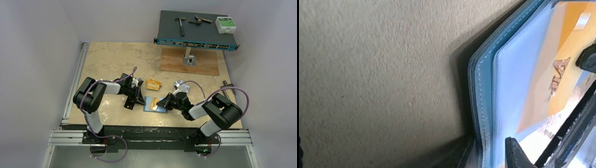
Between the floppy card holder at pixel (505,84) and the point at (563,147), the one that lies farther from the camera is the point at (563,147).
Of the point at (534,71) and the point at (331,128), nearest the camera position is the point at (331,128).
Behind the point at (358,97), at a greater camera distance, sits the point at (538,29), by 40 mm.
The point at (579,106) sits 336 mm from the camera.
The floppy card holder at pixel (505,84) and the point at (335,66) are 70 mm apart.
